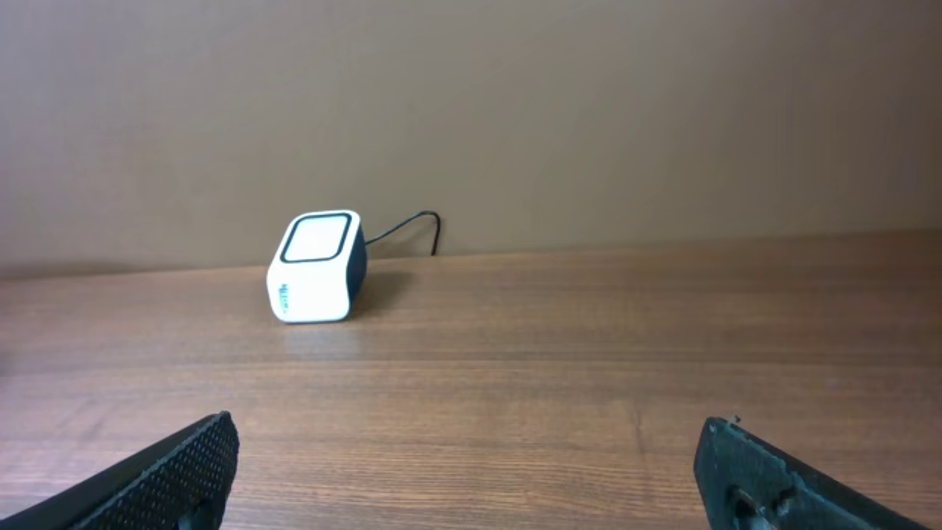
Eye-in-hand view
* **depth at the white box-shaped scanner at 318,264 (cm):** 50.2
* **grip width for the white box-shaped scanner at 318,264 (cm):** 10.4
